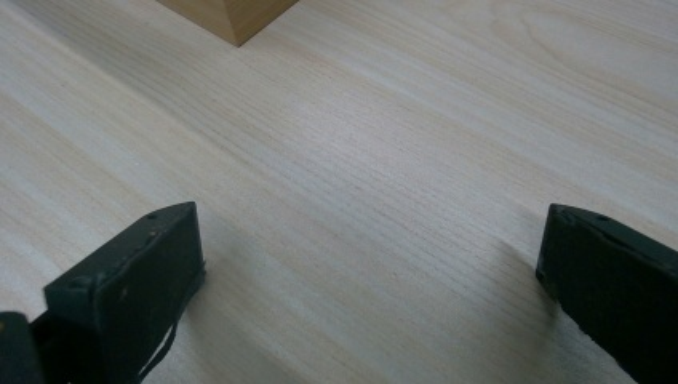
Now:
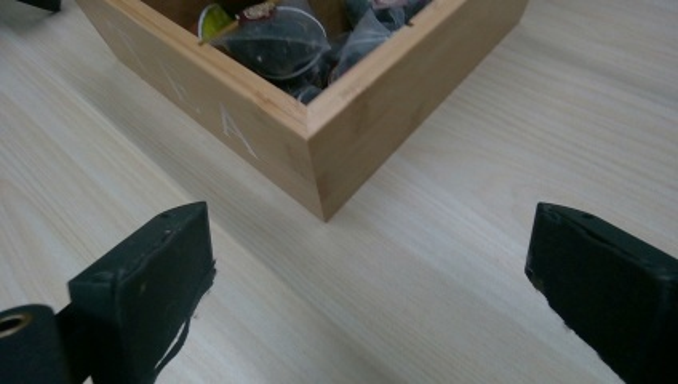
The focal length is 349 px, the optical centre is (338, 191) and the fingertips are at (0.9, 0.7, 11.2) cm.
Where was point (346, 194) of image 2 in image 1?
[267, 18]
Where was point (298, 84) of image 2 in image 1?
out of view
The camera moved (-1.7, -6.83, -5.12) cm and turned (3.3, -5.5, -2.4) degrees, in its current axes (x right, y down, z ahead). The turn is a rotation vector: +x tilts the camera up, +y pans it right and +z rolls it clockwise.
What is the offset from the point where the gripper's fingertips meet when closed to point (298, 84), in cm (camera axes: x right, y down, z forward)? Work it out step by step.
In image 1: out of view, so can't triangulate
Depth by eye ≈ 18.3 cm
Right of the camera = (x - centre x) * depth / focal length = (298 - 338) * 18.3 / 349 = -2.1 cm
Down from the camera = (y - centre y) * depth / focal length = (84 - 191) * 18.3 / 349 = -5.6 cm
From the fingertips = (right, down, depth) - fingertips = (-2.1, -5.6, 18.3) - (0.9, 0.7, 11.2) = (-3.0, -6.3, 7.1) cm
Between the fingers? no
